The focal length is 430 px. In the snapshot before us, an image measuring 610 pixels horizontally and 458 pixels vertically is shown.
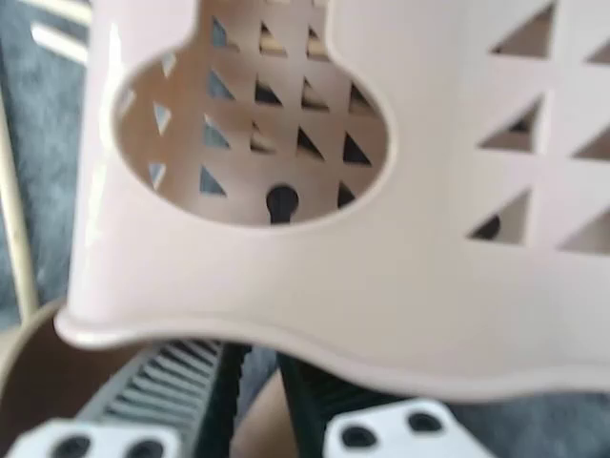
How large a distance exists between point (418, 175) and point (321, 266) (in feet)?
0.084

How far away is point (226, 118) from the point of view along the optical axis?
0.150 meters

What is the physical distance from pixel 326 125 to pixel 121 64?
0.078 meters

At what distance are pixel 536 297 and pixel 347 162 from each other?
8.3 cm

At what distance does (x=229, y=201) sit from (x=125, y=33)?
7.3cm

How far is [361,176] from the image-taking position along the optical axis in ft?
0.495

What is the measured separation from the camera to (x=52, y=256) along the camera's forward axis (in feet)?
0.531

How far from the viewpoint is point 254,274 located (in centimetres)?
8.3

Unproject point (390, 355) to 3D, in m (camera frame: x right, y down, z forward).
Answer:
(0.017, 0.024, 0.083)

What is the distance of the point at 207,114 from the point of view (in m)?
0.149

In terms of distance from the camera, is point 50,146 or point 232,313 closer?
point 232,313

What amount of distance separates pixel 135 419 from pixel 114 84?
2.48 inches

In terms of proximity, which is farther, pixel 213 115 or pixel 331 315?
pixel 213 115

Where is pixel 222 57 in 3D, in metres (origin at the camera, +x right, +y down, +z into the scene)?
(-0.029, -0.060, 0.151)

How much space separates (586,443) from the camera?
0.156 meters

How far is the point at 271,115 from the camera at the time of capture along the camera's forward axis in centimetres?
14.9

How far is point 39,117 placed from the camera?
0.158 metres

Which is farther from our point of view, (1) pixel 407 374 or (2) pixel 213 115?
(2) pixel 213 115

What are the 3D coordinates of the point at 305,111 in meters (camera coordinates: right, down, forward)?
(0.000, -0.041, 0.149)

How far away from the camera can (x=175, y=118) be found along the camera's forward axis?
0.468ft

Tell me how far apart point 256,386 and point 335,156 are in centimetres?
9.0
